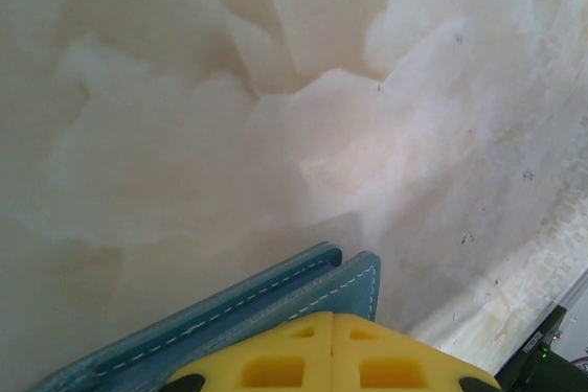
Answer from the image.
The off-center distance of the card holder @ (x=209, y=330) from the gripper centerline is 0.024 metres to the left.
